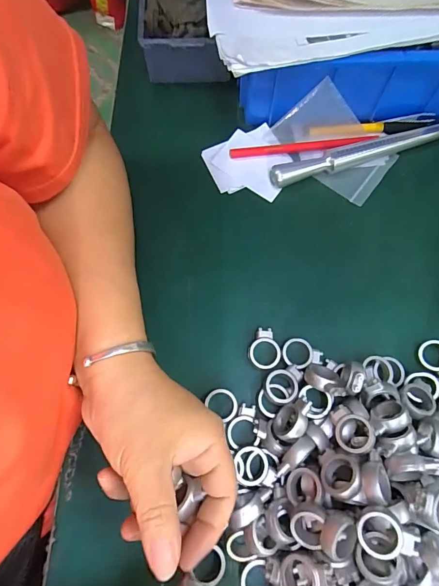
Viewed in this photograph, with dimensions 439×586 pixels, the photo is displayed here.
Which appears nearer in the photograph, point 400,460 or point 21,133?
point 21,133

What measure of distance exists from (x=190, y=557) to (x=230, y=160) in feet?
1.063

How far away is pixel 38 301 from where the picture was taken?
0.197 metres

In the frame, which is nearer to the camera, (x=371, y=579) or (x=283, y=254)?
(x=371, y=579)

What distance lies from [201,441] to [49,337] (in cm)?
10.4

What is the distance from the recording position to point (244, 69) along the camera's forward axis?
0.303 m

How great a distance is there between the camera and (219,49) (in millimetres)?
302

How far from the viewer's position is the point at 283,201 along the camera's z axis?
0.365 metres

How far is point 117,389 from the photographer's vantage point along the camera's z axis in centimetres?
21.6

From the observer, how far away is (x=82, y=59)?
241mm

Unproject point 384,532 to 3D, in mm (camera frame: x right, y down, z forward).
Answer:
(102, 147, 228)

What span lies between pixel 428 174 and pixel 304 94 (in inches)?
6.00

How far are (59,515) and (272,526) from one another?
0.496 ft

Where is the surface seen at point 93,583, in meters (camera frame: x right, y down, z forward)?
(-0.085, 0.197, 0.265)

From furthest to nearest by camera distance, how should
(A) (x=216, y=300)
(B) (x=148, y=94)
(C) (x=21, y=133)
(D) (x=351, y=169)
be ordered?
(B) (x=148, y=94)
(D) (x=351, y=169)
(A) (x=216, y=300)
(C) (x=21, y=133)

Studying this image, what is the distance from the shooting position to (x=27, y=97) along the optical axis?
17.6cm

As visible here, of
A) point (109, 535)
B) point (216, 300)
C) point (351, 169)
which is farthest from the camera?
point (351, 169)

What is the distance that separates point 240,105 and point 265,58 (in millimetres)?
97

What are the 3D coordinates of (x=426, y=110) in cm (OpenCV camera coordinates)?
(21.9, -19.3, 37.4)

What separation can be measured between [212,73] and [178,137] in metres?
0.099

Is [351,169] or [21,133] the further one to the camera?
[351,169]

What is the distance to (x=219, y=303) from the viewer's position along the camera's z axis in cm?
33.1

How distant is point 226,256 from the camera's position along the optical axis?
346 millimetres
